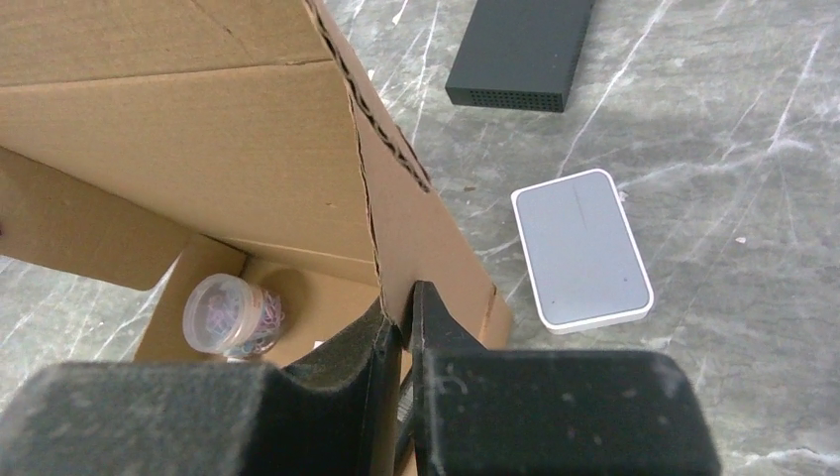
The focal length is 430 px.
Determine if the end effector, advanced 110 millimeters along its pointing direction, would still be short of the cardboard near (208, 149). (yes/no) no
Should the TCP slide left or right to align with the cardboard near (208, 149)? left
